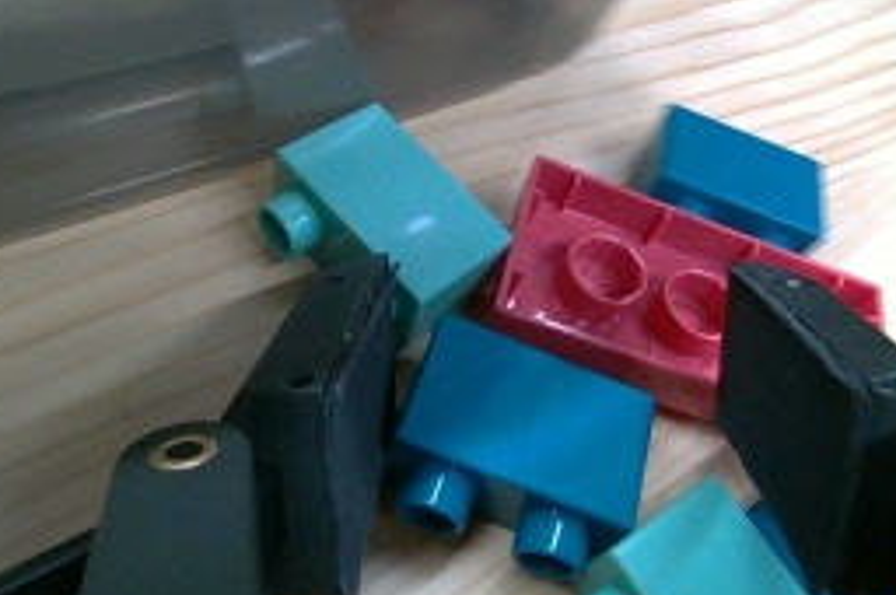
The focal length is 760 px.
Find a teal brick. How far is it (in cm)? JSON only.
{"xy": [390, 208], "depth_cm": 9.9}
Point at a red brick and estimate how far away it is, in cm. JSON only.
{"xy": [628, 306], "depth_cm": 10.1}
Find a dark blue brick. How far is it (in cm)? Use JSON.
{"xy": [526, 425], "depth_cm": 9.0}
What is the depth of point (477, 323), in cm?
10.4
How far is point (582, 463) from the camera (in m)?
0.089
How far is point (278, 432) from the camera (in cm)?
6.5
